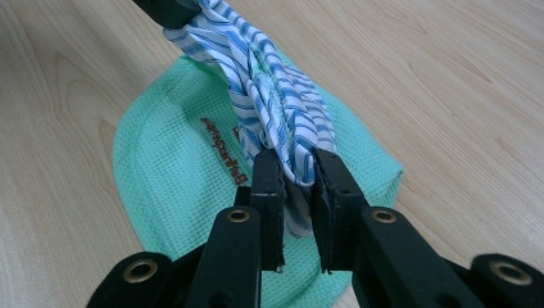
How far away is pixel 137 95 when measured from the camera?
19.3 cm

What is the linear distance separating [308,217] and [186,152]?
0.104 m

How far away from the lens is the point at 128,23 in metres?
0.225

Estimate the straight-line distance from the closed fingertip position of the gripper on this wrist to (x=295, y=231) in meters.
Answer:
0.025

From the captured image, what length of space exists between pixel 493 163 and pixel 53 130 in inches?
11.81

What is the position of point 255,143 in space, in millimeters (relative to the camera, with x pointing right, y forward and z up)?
(-7, 129, 5)

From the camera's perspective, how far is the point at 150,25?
0.746 ft

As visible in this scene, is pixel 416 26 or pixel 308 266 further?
pixel 416 26

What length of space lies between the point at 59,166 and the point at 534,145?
0.332 m

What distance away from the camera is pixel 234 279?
2.00 inches

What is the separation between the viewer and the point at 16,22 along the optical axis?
21.1 centimetres

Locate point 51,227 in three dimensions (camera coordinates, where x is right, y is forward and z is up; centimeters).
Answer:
(-11.6, 14.6, -3.9)

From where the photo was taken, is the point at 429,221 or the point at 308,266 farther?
the point at 429,221

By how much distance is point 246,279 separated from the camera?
51mm

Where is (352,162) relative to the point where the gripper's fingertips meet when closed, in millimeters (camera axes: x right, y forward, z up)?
(39, 52, 1)

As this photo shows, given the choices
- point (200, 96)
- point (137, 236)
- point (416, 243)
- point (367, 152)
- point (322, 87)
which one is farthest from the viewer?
point (322, 87)

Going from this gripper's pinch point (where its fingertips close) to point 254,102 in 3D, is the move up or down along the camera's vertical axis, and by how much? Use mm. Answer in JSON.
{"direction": "up", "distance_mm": 26}

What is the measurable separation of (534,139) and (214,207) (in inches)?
9.81

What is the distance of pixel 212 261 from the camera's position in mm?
54

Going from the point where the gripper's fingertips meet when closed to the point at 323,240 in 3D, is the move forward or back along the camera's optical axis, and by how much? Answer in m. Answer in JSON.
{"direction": "back", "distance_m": 0.033}

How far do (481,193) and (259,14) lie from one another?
0.736ft

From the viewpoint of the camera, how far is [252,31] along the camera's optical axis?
0.394ft

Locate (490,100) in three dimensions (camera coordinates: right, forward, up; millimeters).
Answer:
(184, 232, 44)

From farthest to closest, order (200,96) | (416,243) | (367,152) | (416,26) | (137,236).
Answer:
(416,26) → (200,96) → (367,152) → (137,236) → (416,243)

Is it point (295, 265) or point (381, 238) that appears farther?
point (295, 265)

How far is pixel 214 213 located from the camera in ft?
0.520

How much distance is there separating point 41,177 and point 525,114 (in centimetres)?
35.2
